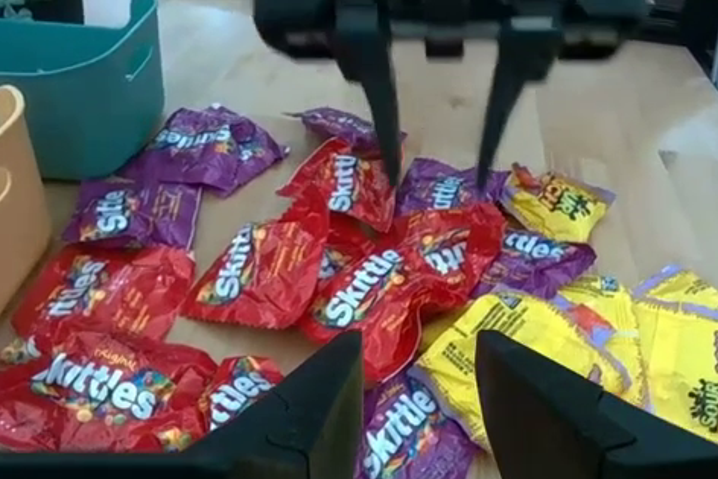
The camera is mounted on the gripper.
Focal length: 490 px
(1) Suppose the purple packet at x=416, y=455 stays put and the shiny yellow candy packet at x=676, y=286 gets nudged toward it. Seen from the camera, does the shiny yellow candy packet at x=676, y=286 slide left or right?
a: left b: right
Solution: a
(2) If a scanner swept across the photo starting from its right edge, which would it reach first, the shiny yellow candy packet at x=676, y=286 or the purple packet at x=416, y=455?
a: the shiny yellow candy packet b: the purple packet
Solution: a
